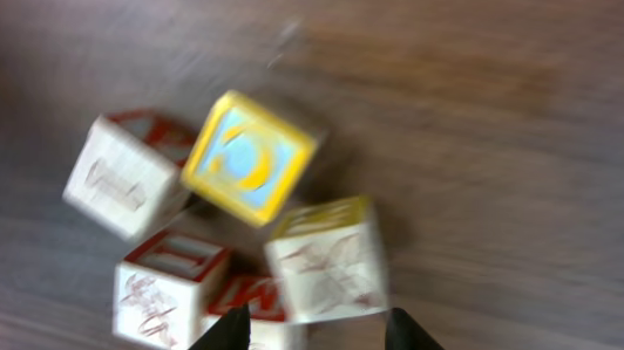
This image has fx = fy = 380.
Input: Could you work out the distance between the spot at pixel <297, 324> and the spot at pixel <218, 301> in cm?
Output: 2.9 cm
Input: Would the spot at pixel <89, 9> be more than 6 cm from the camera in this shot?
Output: yes
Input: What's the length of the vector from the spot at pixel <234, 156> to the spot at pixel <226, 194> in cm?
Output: 1.2 cm
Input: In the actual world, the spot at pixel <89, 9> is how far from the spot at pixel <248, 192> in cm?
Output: 9.0 cm
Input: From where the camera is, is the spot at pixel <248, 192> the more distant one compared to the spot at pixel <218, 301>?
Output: no
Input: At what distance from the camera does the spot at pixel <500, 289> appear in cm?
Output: 13.6 cm
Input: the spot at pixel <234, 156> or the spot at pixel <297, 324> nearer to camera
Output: the spot at pixel <234, 156>
